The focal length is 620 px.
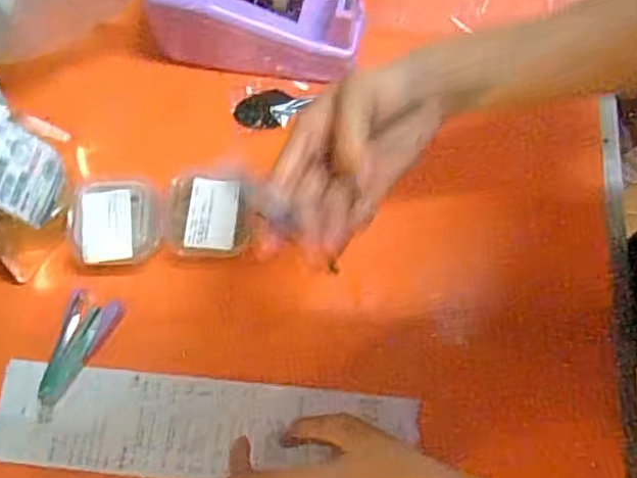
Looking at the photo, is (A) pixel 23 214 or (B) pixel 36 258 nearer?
(A) pixel 23 214

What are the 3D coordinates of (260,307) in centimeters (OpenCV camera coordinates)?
(-4.9, 5.7, 51.7)

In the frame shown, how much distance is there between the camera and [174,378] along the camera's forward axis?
0.505 metres

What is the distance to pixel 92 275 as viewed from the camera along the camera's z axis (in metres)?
0.523

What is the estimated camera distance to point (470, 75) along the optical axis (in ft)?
1.277

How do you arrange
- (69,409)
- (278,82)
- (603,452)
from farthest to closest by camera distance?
(278,82) → (69,409) → (603,452)

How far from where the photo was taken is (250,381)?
50.5 cm

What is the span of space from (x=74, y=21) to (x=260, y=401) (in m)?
0.352

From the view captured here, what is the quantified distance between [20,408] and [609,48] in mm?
505

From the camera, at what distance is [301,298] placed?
0.522 metres

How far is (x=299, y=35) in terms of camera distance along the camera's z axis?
21.12 inches

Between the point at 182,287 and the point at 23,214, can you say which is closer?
the point at 23,214

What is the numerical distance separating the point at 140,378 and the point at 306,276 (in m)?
0.160

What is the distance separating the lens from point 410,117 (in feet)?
1.230

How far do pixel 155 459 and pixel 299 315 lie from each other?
0.159 metres

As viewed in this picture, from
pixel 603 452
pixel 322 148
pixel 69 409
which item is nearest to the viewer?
pixel 322 148

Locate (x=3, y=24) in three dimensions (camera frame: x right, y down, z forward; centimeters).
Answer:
(-24.8, -16.9, 47.1)

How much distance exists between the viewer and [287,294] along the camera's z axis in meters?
0.521

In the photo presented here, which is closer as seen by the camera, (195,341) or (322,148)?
(322,148)

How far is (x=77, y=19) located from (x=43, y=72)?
0.275 feet

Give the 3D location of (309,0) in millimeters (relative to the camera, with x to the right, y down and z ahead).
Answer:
(-8, -210, 538)

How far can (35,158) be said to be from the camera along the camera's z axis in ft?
1.480

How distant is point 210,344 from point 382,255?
0.162 metres
